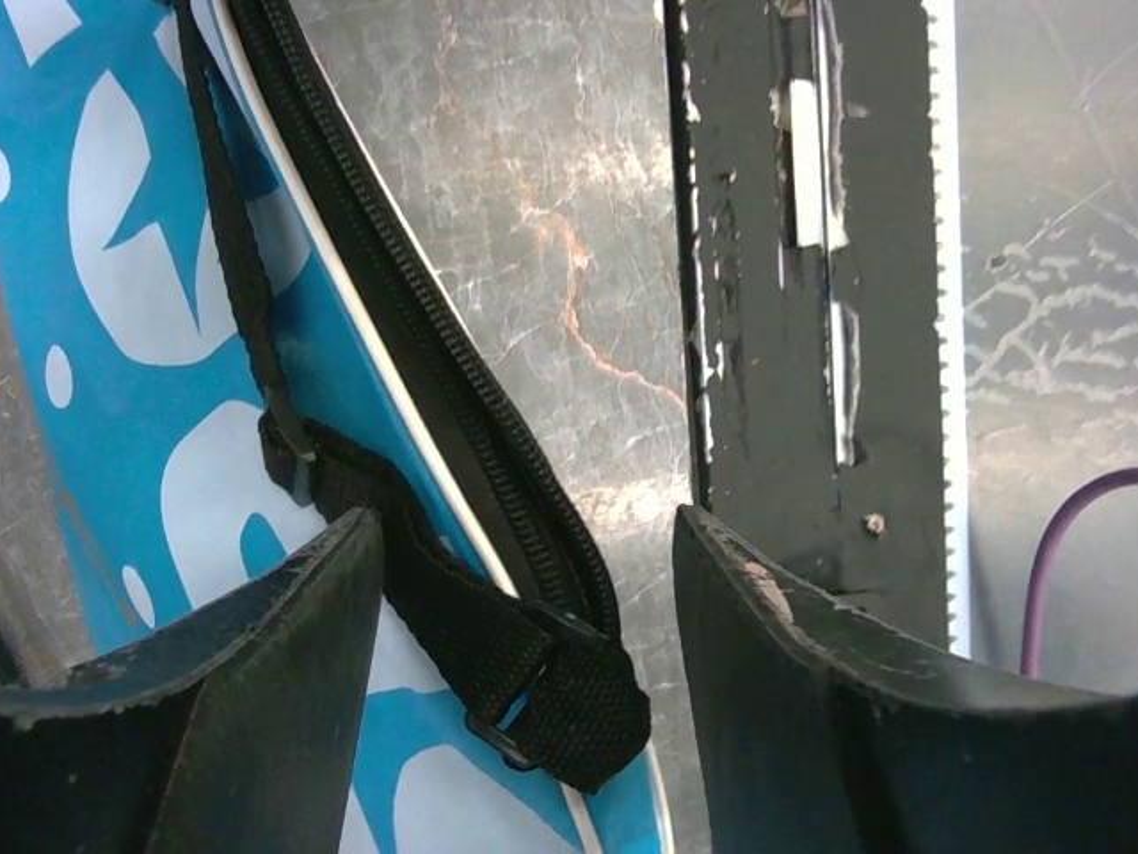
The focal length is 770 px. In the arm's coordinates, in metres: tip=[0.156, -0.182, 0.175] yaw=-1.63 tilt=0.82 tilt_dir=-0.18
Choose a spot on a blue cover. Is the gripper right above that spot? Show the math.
Blue cover: at (182, 523)
Going straight down, the gripper lands at: (526, 525)
Gap right in the picture ≈ -0.085 m
Gap up in the picture ≈ -0.009 m
Picture right, in the arm's axes = (cos(yaw), sin(yaw)) = (cos(-1.63), sin(-1.63)) = (-0.059, -0.998)
Picture up, in the arm's axes = (-sin(yaw), cos(yaw)) = (0.998, -0.059)
Move = gap right · picture right + gap up · picture up = -0.085 · (-0.059, -0.998) + (-0.009) · (0.998, -0.059) = (-0.004, 0.085) m
New position = tip + move = (0.156, -0.182) + (-0.004, 0.085) = (0.152, -0.097) m
Distance to move = √((-0.004)² + 0.085²) = 0.085 m
Lined up (within 0.02 m)? 0.085 ≥ 0.02, so no
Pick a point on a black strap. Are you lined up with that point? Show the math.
Black strap: at (537, 671)
Going straight down, the gripper lands at: (526, 525)
Gap right in the picture ≈ -0.001 m
Gap up in the picture ≈ -0.021 m
Picture right, in the arm's axes = (cos(yaw), sin(yaw)) = (cos(-1.63), sin(-1.63)) = (-0.059, -0.998)
Picture up, in the arm's axes = (-sin(yaw), cos(yaw)) = (0.998, -0.059)
Move = gap right · picture right + gap up · picture up = -0.001 · (-0.059, -0.998) + (-0.021) · (0.998, -0.059) = (-0.021, 0.002) m
New position = tip + move = (0.156, -0.182) + (-0.021, 0.002) = (0.135, -0.180) m
Distance to move = √((-0.021)² + 0.002²) = 0.021 m
Lined up (within 0.02 m)? 0.021 ≥ 0.02, so no
